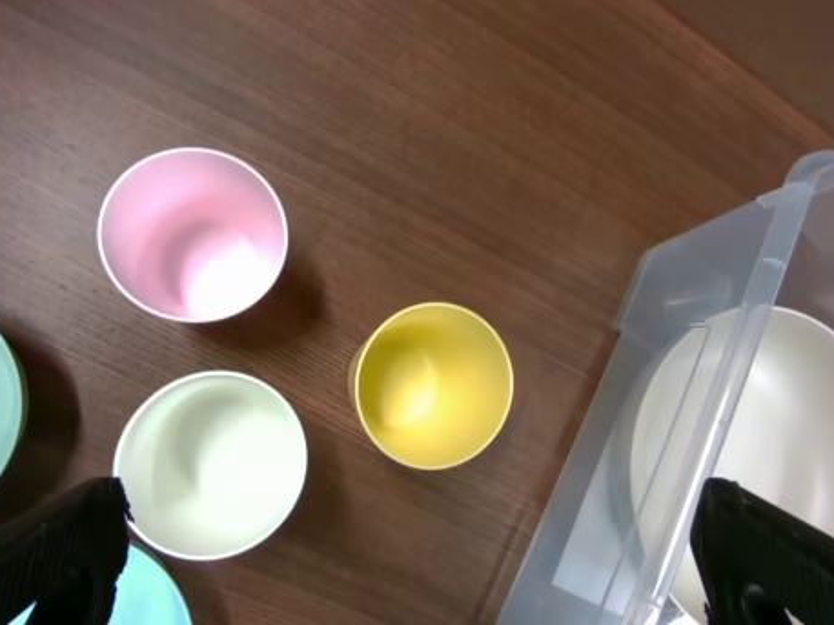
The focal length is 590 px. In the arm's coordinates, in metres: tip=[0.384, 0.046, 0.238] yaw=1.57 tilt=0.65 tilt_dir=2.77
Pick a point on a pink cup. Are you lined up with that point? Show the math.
Pink cup: at (192, 225)
Going straight down, the gripper lands at: (294, 416)
Error right in the image ≈ -0.060 m
Error up in the image ≈ 0.104 m
Image right, in the arm's axes = (cos(yaw), sin(yaw)) = (cos(1.57), sin(1.57)) = (0.001, 1.000)
Image up, in the arm's axes = (-sin(yaw), cos(yaw)) = (-1.000, 0.001)
Move = error right · image right + error up · image up = -0.060 · (0.001, 1.000) + 0.104 · (-1.000, 0.001) = (-0.104, -0.060) m
Target = tip + move = (0.384, 0.046) + (-0.104, -0.060) = (0.280, -0.014) m
Length of the move = √((-0.104)² + (-0.060)²) = 0.120 m
Lined up (within 0.02 m)? 0.120 ≥ 0.02, so no
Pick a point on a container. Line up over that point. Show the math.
Container: at (833, 250)
Going straight down, the gripper lands at: (294, 416)
Error right in the image ≈ 0.285 m
Error up in the image ≈ 0.093 m
Image right, in the arm's axes = (cos(yaw), sin(yaw)) = (cos(1.57), sin(1.57)) = (0.001, 1.000)
Image up, in the arm's axes = (-sin(yaw), cos(yaw)) = (-1.000, 0.001)
Move = error right · image right + error up · image up = 0.285 · (0.001, 1.000) + 0.093 · (-1.000, 0.001) = (-0.093, 0.285) m
Target = tip + move = (0.384, 0.046) + (-0.093, 0.285) = (0.291, 0.331) m
Length of the move = √((-0.093)² + 0.285²) = 0.300 m
Lined up before moving (within 0.02 m)? 0.300 ≥ 0.02, so no
